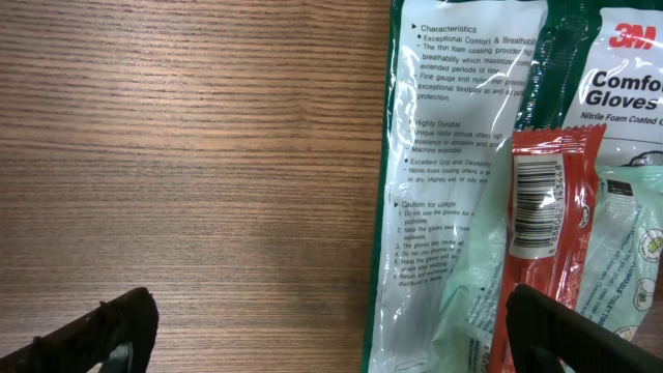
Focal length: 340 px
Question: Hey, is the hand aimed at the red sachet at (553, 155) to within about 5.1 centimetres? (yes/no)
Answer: No.

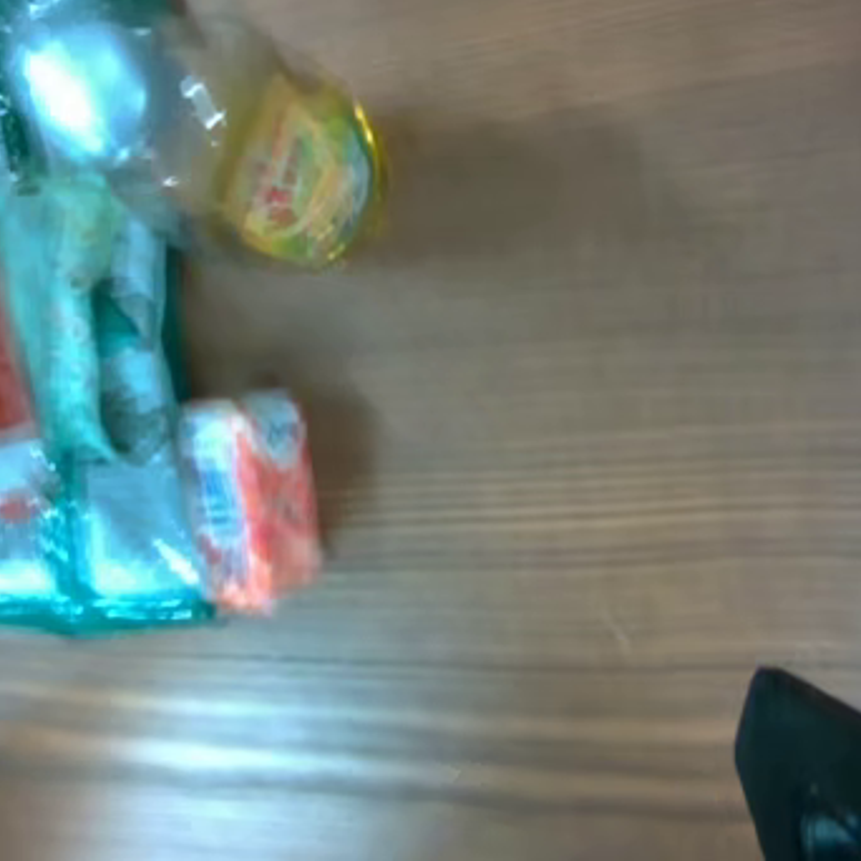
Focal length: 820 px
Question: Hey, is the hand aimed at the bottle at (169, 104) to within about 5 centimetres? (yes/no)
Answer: No.

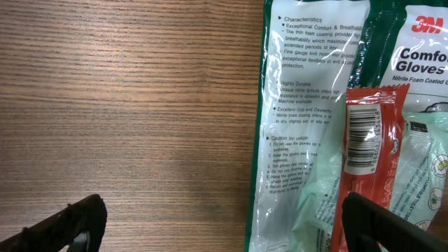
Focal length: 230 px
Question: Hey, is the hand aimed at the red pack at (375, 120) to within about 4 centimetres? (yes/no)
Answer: No.

